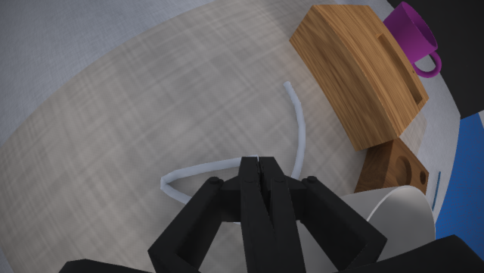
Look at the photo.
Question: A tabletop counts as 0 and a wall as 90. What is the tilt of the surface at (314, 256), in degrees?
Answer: 87°

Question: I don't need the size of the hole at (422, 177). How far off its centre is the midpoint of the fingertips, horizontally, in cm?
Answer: 18 centimeters

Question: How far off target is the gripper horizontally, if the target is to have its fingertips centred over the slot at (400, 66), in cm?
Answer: 18 centimeters

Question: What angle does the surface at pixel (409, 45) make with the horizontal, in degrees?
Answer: 87°

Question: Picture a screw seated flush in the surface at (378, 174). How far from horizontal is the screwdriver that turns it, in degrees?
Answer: 0°

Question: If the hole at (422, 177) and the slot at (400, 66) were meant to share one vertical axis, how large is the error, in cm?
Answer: 12 centimeters

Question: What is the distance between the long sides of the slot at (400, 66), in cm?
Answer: 2 centimeters

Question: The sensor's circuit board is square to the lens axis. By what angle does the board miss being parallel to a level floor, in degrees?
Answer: 20°

